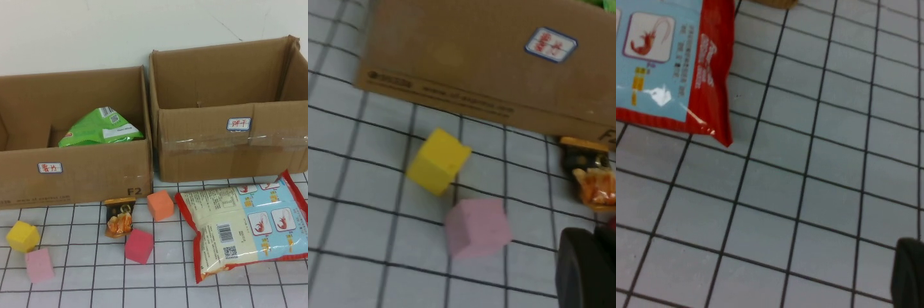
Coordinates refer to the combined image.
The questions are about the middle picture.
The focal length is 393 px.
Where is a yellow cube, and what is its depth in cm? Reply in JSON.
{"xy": [438, 161], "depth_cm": 31.4}
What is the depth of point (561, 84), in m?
0.35
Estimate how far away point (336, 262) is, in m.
0.28
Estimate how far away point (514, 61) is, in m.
0.33
